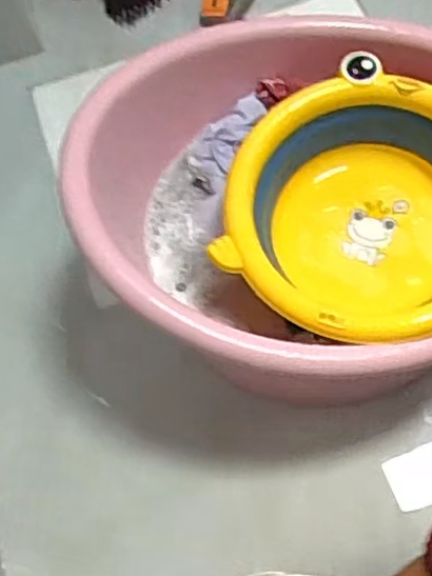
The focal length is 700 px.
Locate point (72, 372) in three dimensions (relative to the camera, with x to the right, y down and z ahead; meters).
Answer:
(-0.198, 0.118, 0.994)

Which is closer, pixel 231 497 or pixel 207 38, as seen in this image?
pixel 207 38

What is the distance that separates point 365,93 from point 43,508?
65.9cm

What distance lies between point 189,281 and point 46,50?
61.6 centimetres

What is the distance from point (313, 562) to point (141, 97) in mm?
633

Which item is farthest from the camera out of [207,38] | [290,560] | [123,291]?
[290,560]

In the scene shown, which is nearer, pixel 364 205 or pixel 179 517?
pixel 364 205

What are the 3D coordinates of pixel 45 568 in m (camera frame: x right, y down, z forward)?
(-0.215, 0.358, 0.915)

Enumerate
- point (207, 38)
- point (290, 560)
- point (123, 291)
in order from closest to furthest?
point (123, 291) < point (207, 38) < point (290, 560)

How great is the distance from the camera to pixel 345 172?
0.791 metres

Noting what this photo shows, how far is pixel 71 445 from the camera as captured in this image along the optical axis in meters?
0.965

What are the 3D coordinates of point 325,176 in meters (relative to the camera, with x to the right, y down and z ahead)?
(0.124, -0.127, 0.787)

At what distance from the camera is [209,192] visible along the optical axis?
83.4 centimetres

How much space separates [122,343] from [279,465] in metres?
0.276

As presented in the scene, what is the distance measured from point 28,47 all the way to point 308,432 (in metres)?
0.787

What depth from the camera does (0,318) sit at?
1026 millimetres

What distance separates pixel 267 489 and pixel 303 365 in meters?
0.367

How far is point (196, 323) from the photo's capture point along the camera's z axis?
645 mm

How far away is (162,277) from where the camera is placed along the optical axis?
32.03 inches

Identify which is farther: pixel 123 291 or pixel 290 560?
pixel 290 560

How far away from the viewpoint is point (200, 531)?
37.17 inches

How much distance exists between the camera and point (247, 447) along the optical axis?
0.957 meters

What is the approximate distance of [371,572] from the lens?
0.914 metres
